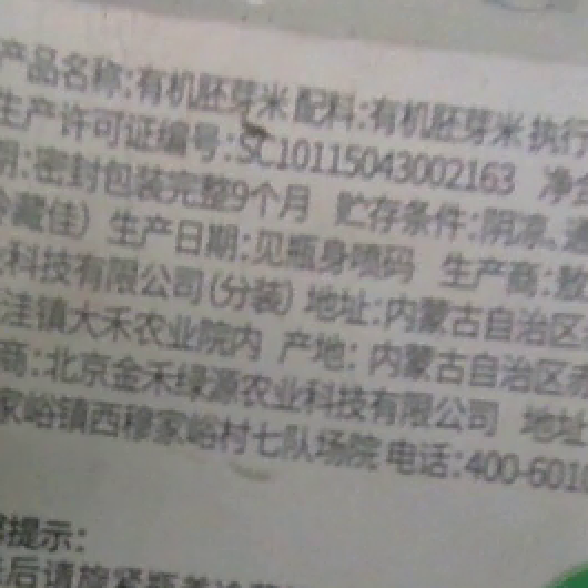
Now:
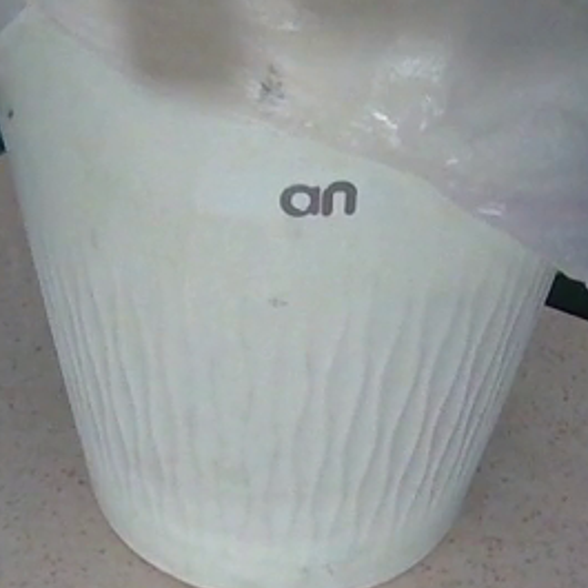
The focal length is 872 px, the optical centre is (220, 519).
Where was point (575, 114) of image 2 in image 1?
out of view
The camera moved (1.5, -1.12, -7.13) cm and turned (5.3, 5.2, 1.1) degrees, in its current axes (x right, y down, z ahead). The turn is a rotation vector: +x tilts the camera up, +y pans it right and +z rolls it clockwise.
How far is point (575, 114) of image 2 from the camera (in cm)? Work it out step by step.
Same point in image 1: out of view, so can't triangulate
Depth ≈ 24.5 cm
